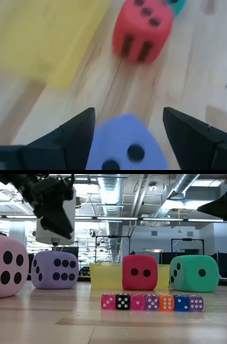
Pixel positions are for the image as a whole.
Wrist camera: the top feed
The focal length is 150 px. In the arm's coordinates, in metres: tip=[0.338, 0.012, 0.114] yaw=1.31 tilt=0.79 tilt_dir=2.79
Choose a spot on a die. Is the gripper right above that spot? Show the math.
Die: at (126, 146)
Where the gripper would land: (123, 125)
Offset right in the image ≈ 0.002 m
Offset up in the image ≈ -0.020 m
Image right, in the arm's axes = (cos(yaw), sin(yaw)) = (cos(1.31), sin(1.31)) = (0.258, 0.966)
Image up, in the arm's axes = (-sin(yaw), cos(yaw)) = (-0.966, 0.258)
Move = offset right × image right + offset up × image up = 0.002 × (0.258, 0.966) + (-0.020) × (-0.966, 0.258) = (0.020, -0.003) m
Target = tip + move = (0.338, 0.012) + (0.020, -0.003) = (0.358, 0.009) m
Length of the move = √(0.020² + (-0.003)²) = 0.02022 m
Lined up (within 0.02 m)? 0.02022 ≥ 0.02, so no
